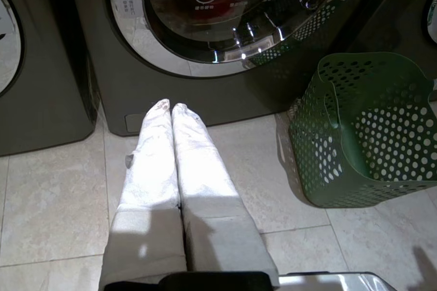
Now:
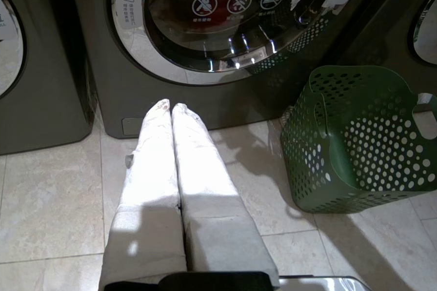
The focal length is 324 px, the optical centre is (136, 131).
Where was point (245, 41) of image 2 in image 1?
[250, 29]
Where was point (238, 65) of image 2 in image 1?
[244, 55]
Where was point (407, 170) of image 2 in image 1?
[424, 160]
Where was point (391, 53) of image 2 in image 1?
[404, 38]
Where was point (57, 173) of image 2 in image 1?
[60, 173]
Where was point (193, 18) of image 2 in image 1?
[195, 6]
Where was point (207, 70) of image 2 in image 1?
[211, 61]
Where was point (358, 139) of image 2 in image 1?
[370, 130]
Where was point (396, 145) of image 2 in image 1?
[411, 134]
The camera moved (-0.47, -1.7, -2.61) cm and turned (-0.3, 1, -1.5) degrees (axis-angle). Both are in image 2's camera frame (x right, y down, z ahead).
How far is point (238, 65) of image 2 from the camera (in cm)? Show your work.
In image 1: (244, 55)
Lens distortion: small
Without the rotation = (244, 55) rotated by (0.3, -1, 1.5) degrees = (240, 56)
Parallax in y = 56 - 65 = -9 px, too small to triangulate
Estimated depth ~ 84.0 cm
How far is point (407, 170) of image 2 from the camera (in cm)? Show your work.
In image 1: (424, 160)
Lens distortion: too large to triangulate
Estimated depth ~ 82.6 cm
